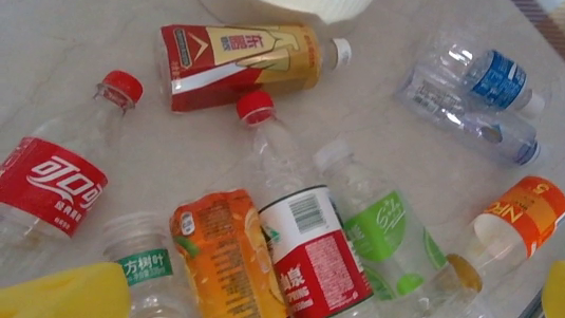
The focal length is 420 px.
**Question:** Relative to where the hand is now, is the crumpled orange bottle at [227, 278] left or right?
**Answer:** Left, I think.

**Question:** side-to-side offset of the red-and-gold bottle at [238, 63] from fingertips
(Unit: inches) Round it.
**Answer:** Approximately 3 inches to the left.

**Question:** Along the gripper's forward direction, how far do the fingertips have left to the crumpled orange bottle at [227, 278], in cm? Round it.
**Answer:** Roughly 13 centimetres.

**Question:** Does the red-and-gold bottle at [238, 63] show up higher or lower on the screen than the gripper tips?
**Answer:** The red-and-gold bottle at [238, 63] is higher in the photo.

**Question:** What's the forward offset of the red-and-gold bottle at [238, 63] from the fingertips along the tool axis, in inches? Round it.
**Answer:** That'd be 11 inches.

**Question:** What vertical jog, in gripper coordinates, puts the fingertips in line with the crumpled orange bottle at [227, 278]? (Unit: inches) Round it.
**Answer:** Go 5 inches down.

